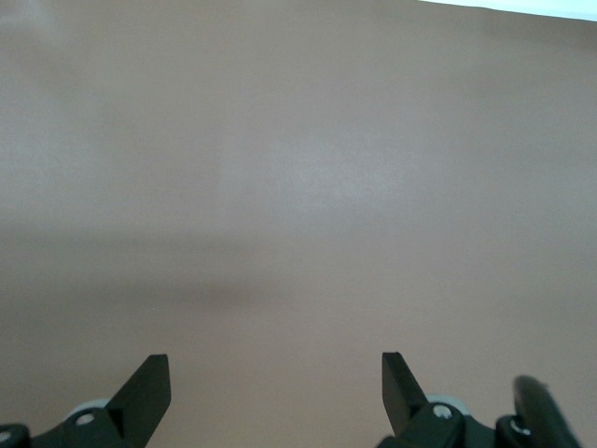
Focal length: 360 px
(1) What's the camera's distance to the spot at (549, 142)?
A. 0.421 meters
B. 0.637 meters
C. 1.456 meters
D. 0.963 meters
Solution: B.
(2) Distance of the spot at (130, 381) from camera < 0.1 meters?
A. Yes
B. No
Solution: B.
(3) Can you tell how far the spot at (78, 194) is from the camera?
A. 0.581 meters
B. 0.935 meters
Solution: A.
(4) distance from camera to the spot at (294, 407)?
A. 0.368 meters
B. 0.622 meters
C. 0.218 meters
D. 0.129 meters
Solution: B.
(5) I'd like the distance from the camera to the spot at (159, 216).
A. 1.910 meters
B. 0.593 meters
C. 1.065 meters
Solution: B.
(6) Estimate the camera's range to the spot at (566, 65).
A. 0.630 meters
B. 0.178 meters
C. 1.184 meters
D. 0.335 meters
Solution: A.
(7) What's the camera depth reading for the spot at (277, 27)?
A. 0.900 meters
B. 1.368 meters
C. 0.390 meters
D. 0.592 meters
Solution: D.
